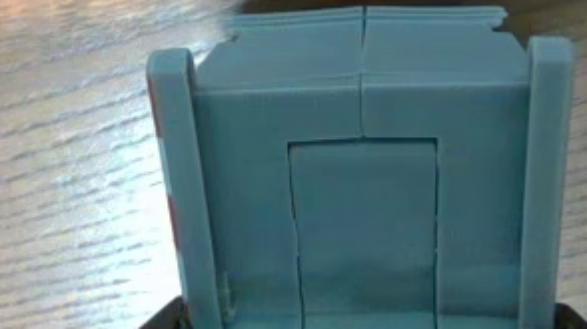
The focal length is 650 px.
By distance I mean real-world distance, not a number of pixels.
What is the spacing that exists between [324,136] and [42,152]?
100 millimetres

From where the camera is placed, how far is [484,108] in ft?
0.232

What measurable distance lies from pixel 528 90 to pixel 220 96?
34 mm

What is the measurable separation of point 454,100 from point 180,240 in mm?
36

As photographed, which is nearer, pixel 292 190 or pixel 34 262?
pixel 292 190

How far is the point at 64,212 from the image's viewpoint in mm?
160

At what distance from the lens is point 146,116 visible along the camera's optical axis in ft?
0.483

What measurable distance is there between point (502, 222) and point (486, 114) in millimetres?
14

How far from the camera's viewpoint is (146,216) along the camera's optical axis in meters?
0.158

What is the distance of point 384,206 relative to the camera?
0.077 metres

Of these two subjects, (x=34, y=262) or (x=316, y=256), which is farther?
(x=34, y=262)

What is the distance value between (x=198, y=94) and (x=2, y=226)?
109 mm

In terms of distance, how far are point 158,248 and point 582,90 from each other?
10.4 cm

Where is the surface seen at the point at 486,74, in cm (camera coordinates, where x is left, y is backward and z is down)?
(-2.2, -7.1, -1.0)

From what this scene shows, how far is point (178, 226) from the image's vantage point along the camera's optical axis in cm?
7.9

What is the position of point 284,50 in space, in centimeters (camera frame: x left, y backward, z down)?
(0.1, -8.6, -1.5)

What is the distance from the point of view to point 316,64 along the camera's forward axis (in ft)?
0.257

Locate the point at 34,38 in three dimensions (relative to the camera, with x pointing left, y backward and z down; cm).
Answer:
(5.4, -14.2, -2.7)

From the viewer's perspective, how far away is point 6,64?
0.146 meters

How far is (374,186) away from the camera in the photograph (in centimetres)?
7.6

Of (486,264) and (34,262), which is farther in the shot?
(34,262)
